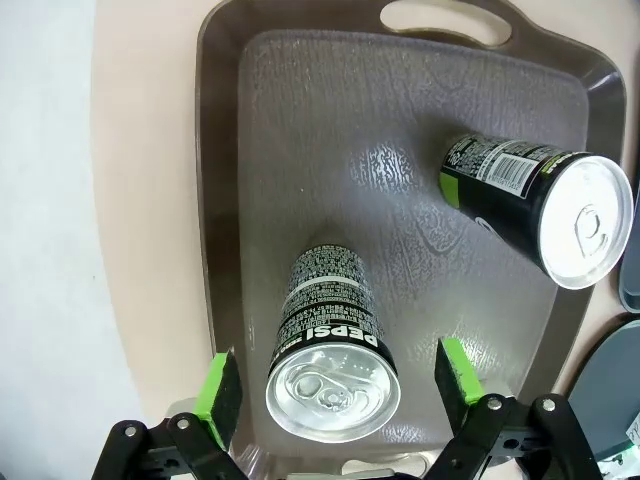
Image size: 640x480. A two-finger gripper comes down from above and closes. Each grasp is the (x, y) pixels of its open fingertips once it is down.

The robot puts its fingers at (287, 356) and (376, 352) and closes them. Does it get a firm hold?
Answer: No

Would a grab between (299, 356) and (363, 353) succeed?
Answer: No

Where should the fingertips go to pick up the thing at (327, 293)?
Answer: [[248, 356], [414, 350]]

